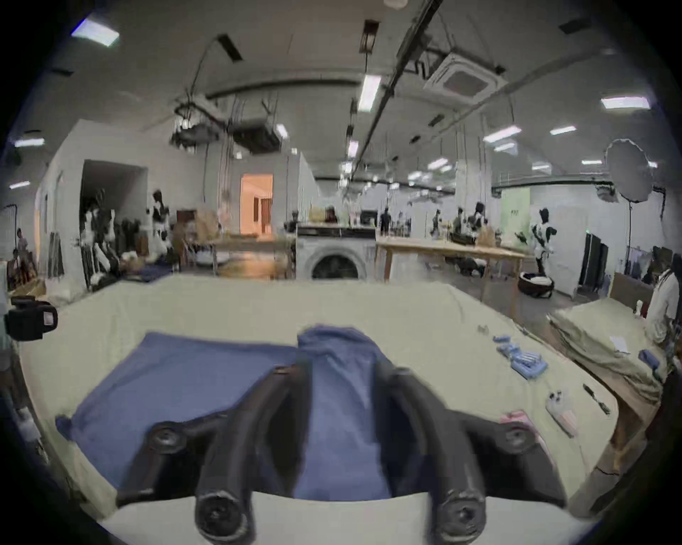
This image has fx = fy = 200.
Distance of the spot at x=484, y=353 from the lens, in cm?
Approximately 42.9 cm.
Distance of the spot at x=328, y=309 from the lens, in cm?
Approximately 69.1 cm.
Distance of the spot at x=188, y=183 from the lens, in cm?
Approximately 442.0 cm.
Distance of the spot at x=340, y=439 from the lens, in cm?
Approximately 23.5 cm.
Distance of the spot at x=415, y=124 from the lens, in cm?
Approximately 640.8 cm.
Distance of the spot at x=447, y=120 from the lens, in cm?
Approximately 556.2 cm.
